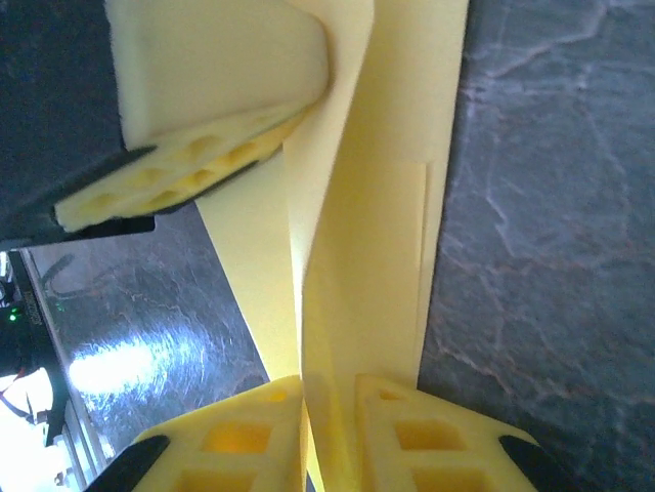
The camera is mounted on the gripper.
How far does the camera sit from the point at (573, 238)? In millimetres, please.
66 mm
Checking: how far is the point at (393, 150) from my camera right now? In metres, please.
0.085 m
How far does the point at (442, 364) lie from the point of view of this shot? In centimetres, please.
8.4 cm
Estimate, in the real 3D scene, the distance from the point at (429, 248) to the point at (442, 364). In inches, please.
1.0 in
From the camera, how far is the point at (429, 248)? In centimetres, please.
8.3 cm
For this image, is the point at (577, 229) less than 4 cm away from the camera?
No
